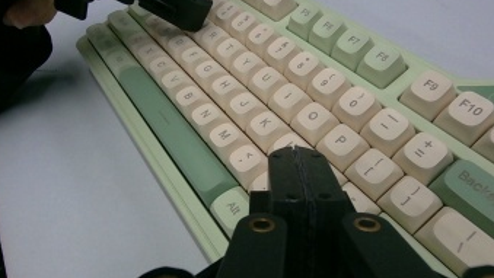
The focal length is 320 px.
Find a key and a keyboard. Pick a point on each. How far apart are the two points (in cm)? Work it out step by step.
Key: at (458, 243), depth: about 10.8 cm
Keyboard: at (448, 149), depth: about 12.4 cm
Difference in the image plane: about 3.3 cm
Depth difference = 12.4 - 10.8 = 1.6 cm
Straight-line distance = sqrt(difference in the image plane^2 + depth difference^2) = sqrt(3.3^2 + 1.6^2) = 3.7 cm
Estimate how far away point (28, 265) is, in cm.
17.0
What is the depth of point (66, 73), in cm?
26.1
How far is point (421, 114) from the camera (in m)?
0.14
